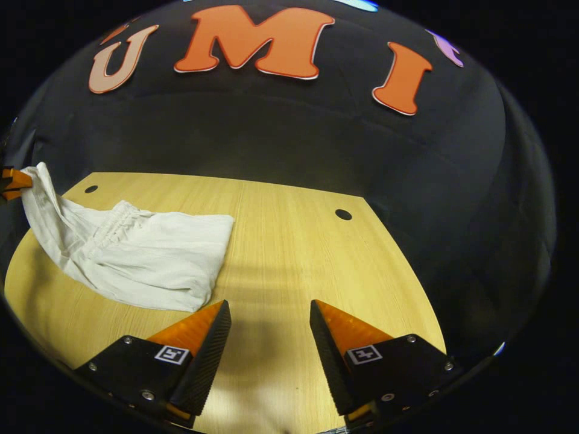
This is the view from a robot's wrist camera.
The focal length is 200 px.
1. What's the 3D distance pixel <284, 298> to the black cloth wall seen at <273, 132>? [inches] Round it.
18
2. Which has more distance from the camera: the black cloth wall seen at <273, 132> or pixel <209, 89>?
black cloth wall seen at <273, 132>
3. Given pixel <284, 298> and the wooden table seen at <291, 241>, return the one closer to the camera.
pixel <284, 298>
4. i need the depth for pixel <430, 206>
[inches] Round it.
23
5. Which is nearer to us in this shot, pixel <231, 253> or pixel <195, 155>?
pixel <231, 253>
6. Find the depth of pixel <158, 253>. [inches] Round it.
10
